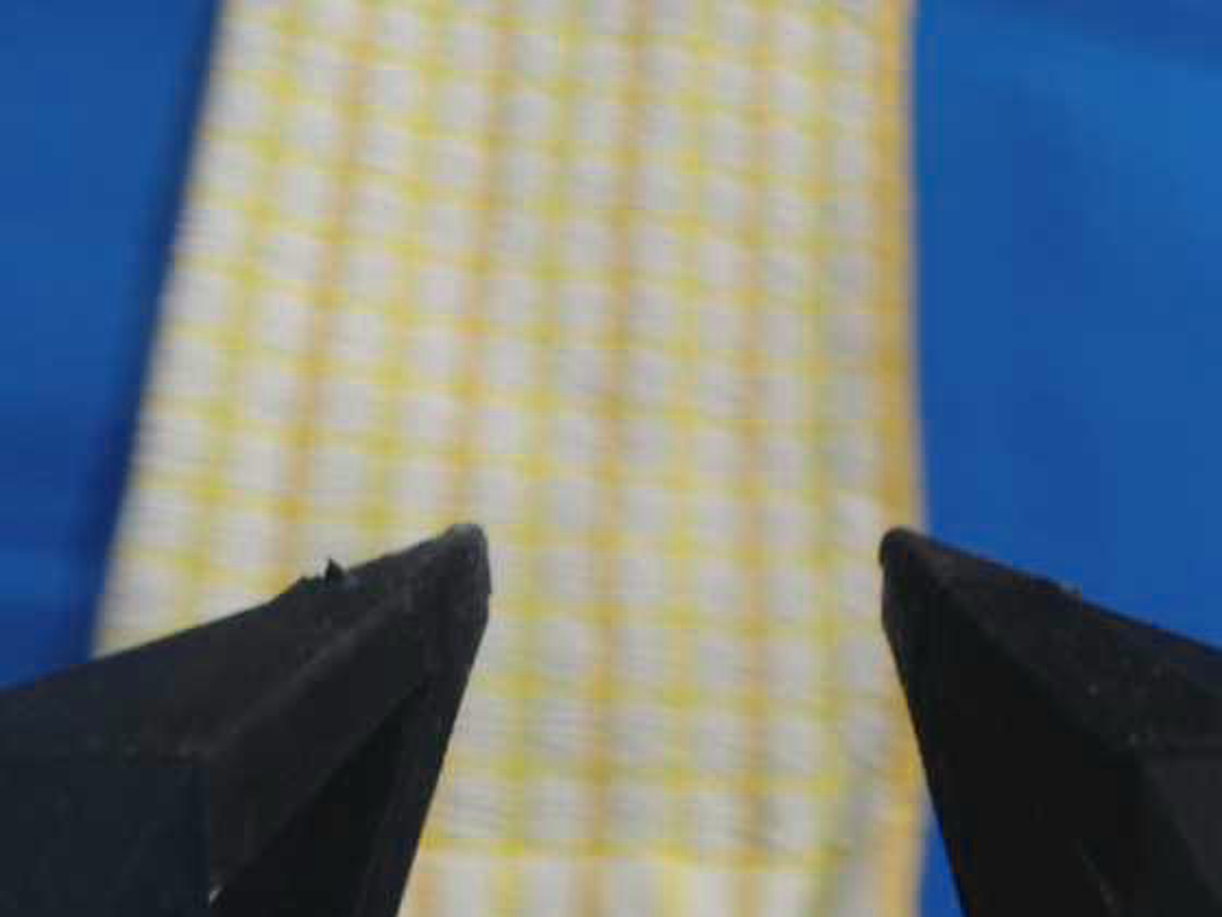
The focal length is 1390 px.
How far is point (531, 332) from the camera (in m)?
0.25
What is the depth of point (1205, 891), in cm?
7.2
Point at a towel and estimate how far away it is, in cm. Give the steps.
Location: (544, 435)
Edge pixels: (127, 491), (913, 491)
Apparent size = 913 - 127 = 786 px
Actual size ≈ 13.9 cm
Depth = focal length × actual size / apparent size = 1390 × 13.9 / 786 = 24.6 cm
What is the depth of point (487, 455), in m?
0.24
